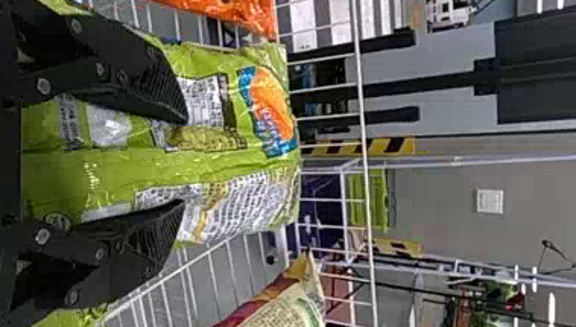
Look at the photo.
Prompt: Say how far the point at (415, 195) is from the point at (494, 256). Measure in m. Just the number.
Response: 0.52

Prompt: What's the camera depth reading for the point at (550, 222), in m? Just the number.
Response: 1.60

Prompt: From where this photo was taken, how far away is the point at (415, 195), in m? Just the number.
Response: 1.91

Prompt: How far away from the viewer does the point at (439, 203) sit, in m? Just the number.
Response: 1.85

Prompt: Could you estimate how far the point at (391, 298) is from the camera, in m? Just the number.
Response: 6.03

Prompt: So how far away from us is the point at (494, 256) in this picture, in m? Just the number.
Response: 1.75

Prompt: Is the point at (526, 158) less than 0.7 meters out from the lens? Answer yes or no.
Response: No.

Prompt: distance from camera to the point at (487, 184), in m? Just the number.
Response: 1.72

